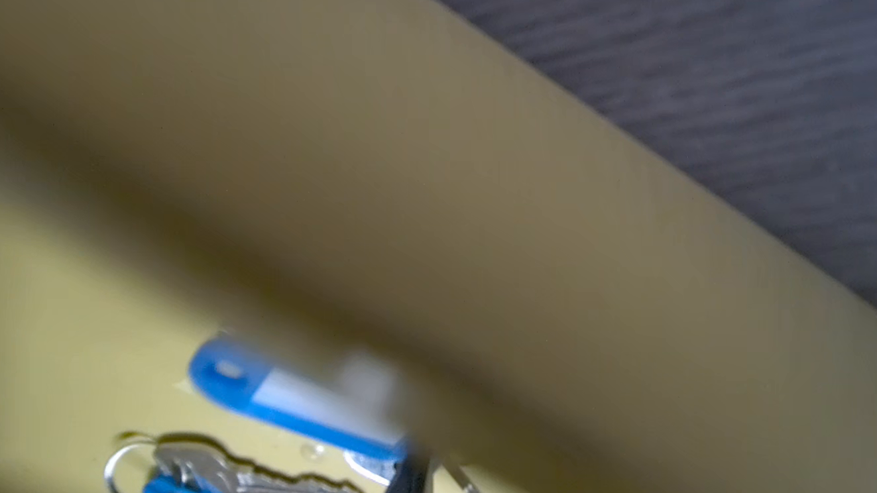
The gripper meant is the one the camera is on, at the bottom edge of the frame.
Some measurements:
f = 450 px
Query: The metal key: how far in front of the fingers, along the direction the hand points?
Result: 0.4 inches
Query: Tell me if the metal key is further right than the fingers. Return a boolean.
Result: False
